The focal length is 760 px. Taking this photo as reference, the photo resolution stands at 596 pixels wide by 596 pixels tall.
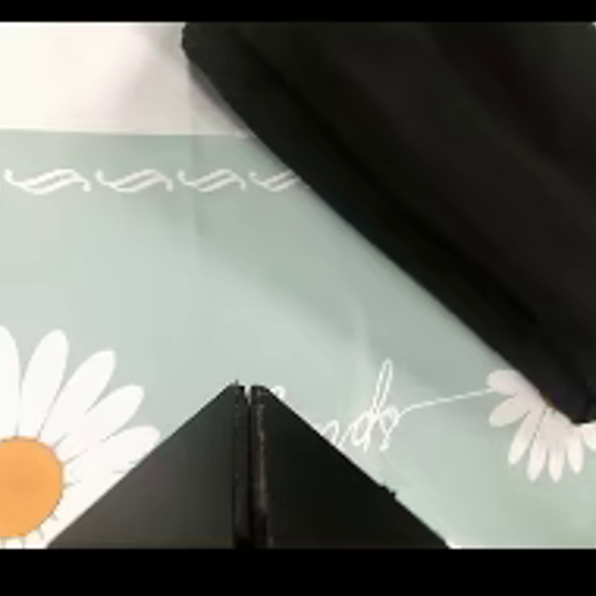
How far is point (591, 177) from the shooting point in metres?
0.429

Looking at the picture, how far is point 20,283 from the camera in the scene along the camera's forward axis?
0.895 feet

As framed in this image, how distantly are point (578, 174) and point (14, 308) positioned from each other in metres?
0.308

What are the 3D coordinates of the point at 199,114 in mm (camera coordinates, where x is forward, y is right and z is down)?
(310, -41, -76)

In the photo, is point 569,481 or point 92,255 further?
point 569,481

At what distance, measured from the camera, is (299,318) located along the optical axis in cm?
34.2

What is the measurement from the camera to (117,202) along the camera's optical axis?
29.2 cm

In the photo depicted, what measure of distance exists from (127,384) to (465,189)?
0.190 metres

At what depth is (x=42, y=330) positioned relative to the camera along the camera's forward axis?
278mm

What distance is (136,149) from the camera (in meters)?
0.296

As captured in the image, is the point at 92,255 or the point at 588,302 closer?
the point at 92,255

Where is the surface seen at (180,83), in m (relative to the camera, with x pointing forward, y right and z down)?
(0.305, -0.048, -0.088)

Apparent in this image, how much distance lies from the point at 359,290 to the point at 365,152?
2.55 inches

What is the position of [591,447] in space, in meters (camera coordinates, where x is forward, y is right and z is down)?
(0.462, 0.176, 0.090)

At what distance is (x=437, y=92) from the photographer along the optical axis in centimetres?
36.3

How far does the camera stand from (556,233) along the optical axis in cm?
40.9

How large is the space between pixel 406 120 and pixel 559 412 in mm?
202

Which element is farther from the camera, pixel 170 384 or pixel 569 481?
pixel 569 481

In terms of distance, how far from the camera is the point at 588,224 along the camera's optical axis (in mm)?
422

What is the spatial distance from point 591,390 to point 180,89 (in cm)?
29.2

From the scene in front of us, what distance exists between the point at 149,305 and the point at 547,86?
249 millimetres
